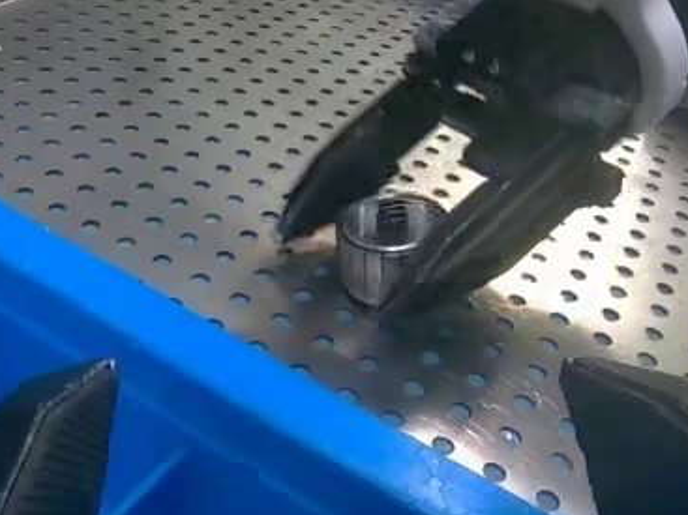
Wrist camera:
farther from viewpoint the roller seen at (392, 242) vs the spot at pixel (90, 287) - The roller seen at (392, 242).
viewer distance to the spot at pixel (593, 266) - 0.292 metres.
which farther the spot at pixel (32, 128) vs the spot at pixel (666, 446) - The spot at pixel (32, 128).
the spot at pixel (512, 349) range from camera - 0.242 metres.
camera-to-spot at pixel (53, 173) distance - 0.275 metres.
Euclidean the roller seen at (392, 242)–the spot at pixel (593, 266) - 0.094 metres.
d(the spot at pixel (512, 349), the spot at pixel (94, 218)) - 0.150 metres.
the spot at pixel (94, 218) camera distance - 0.256 metres.
